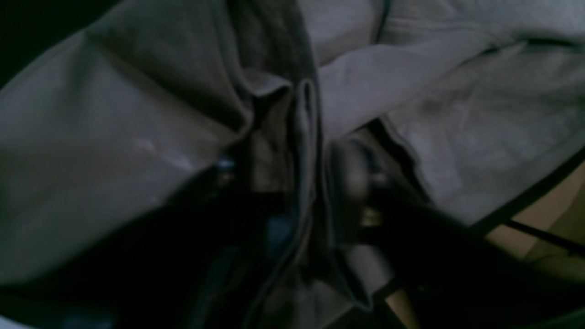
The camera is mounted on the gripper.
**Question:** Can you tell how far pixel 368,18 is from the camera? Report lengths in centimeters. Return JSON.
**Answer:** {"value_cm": 11.9}

